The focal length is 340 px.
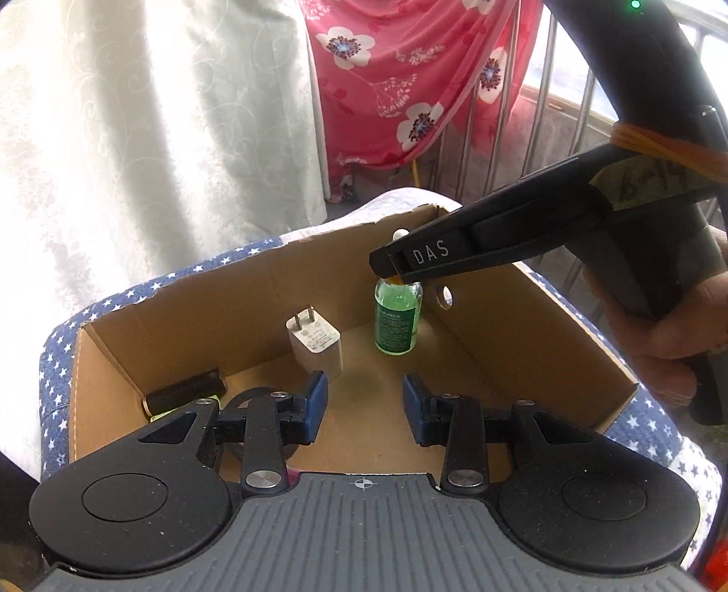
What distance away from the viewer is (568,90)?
2.326 feet

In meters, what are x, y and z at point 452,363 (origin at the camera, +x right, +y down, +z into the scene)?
(0.079, 0.057, 0.300)

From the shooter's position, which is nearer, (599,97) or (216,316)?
(216,316)

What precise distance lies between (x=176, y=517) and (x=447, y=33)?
1.221 meters

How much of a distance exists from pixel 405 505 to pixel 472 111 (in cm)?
130.3

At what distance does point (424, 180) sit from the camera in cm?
132.6

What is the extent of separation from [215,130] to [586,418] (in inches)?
37.19

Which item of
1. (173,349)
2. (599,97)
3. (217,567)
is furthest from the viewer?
(599,97)

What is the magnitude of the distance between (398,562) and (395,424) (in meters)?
0.223

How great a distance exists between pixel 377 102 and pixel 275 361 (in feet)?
3.625

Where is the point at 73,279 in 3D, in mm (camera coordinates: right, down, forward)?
(-423, -31, 361)

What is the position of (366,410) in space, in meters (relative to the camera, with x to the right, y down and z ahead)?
(0.001, 0.089, 0.267)

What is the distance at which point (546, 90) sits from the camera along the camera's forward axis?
76.2cm

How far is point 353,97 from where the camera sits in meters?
1.095

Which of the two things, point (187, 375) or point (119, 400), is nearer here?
point (119, 400)

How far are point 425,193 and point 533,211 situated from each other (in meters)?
0.504

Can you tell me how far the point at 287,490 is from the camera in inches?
2.38

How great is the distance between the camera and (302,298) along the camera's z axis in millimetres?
258

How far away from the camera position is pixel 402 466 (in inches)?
9.13

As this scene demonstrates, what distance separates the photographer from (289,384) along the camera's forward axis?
281mm

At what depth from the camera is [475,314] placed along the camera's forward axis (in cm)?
29.2

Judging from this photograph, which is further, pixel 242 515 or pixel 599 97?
pixel 599 97

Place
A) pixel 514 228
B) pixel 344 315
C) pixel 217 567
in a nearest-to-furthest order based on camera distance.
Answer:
pixel 217 567, pixel 514 228, pixel 344 315
